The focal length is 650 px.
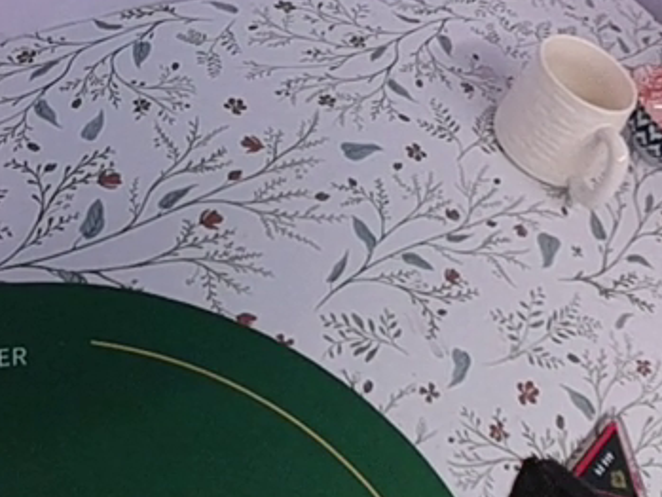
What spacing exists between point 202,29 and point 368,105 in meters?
0.156

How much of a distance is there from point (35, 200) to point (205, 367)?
158 millimetres

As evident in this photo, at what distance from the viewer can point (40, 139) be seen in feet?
1.353

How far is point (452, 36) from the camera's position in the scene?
0.593 metres

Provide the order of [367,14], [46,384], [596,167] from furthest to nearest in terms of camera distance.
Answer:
[367,14], [596,167], [46,384]

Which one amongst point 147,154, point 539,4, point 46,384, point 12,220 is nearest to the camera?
point 46,384

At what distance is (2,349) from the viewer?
0.326 m

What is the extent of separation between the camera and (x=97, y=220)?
0.390 m

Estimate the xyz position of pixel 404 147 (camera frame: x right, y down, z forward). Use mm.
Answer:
(57, -77, 490)

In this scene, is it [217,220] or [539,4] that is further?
[539,4]

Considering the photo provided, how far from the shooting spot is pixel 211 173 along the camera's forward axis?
1.422 feet

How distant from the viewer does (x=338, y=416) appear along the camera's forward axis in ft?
1.171

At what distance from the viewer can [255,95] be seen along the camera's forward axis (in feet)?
1.589

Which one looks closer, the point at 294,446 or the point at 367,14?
the point at 294,446

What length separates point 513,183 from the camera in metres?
0.497

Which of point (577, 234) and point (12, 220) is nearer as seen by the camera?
point (12, 220)

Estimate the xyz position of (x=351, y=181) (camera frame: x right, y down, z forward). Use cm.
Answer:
(1.5, -4.8, 45.9)

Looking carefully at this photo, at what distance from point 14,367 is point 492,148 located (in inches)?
15.28

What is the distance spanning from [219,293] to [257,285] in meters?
0.024

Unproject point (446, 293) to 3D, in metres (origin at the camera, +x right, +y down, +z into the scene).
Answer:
(0.076, 0.030, 0.423)

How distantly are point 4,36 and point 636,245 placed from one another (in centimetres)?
54.3

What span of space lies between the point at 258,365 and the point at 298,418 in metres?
0.038

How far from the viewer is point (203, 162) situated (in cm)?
43.7
